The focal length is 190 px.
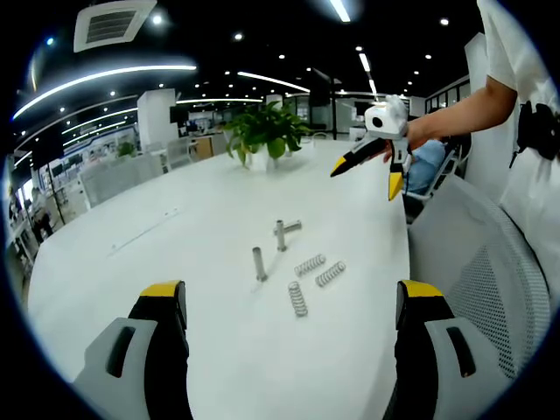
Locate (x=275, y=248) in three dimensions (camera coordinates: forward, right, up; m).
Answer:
(0.334, -0.023, -0.080)

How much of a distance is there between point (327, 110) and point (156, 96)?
519.5cm

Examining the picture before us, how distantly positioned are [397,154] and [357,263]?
202 millimetres

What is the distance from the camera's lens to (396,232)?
1.148 feet

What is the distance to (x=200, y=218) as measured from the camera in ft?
1.451

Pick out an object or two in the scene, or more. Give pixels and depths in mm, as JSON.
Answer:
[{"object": "potted plant", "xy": [263, 131], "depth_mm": 692}, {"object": "springs", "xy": [308, 265], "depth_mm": 286}]

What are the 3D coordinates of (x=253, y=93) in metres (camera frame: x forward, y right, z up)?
(5.449, -1.173, 3.816)

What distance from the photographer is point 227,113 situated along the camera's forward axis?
560.9 cm

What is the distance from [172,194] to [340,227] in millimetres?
602

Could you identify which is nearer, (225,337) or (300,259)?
(225,337)

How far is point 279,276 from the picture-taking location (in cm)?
26.9

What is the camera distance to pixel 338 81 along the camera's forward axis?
4907 mm

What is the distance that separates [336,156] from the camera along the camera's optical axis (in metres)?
1.074

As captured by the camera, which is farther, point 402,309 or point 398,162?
point 398,162

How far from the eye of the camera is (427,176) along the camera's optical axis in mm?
849

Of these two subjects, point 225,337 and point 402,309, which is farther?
point 225,337

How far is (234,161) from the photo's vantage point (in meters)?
1.047

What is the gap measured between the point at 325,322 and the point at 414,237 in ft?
0.896
